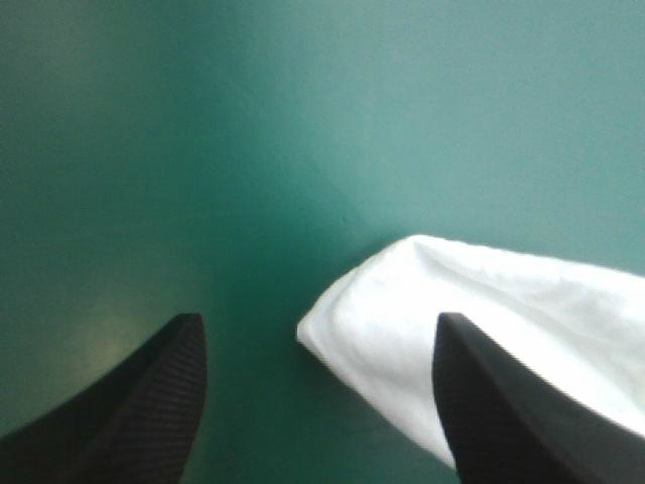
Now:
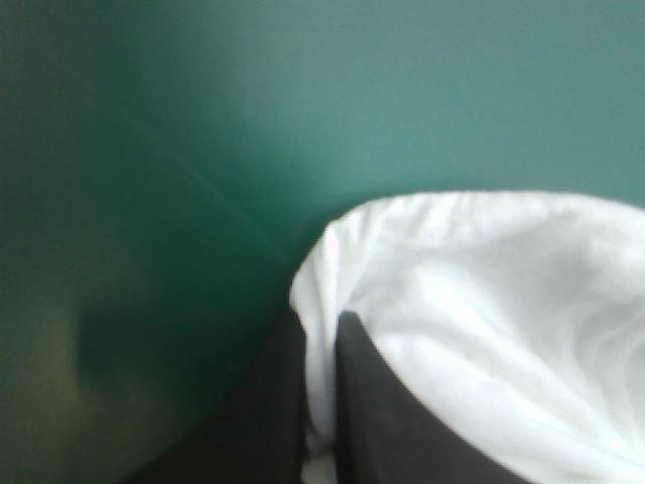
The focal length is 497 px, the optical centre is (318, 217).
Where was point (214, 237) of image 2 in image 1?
[325, 231]
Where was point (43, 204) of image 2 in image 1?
[215, 197]
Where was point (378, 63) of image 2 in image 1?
[454, 119]
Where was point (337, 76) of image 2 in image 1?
[423, 126]
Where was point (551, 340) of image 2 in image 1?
[573, 335]
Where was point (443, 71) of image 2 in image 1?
[501, 128]
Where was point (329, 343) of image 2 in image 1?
moved
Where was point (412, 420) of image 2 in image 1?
on the gripper
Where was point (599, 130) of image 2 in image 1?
[618, 180]
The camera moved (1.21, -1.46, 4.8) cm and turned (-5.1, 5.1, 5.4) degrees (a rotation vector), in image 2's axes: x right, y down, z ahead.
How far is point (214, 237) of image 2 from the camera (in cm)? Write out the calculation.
Same point in image 1: (325, 231)
Lens distortion: small
Without the rotation = (325, 231) rotated by (5.1, -5.1, -5.4) degrees = (280, 188)
Disparity in x = 280 - 214 = 66 px
Pixels from centre = 280 - 318 = -38 px
Depth = (focal length * move right - pixels from centre * move ahead) / disparity = (497 * 1.21 - (-38) * 4.8) / 66 = (601.37 - (-182.4)) / 66 = 783.77 / 66 = 11.9 cm
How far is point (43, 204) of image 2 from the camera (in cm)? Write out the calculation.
Same point in image 1: (215, 197)
Lens distortion: small
Without the rotation = (215, 197) rotated by (5.1, -5.1, -5.4) degrees = (163, 164)
Disparity in x = 163 - 43 = 120 px
Pixels from centre = 163 - 318 = -155 px
Depth = (focal length * move right - pixels from centre * move ahead) / disparity = (497 * 1.21 - (-155) * 4.8) / 120 = (601.37 - (-744)) / 120 = 1345.37 / 120 = 11.2 cm
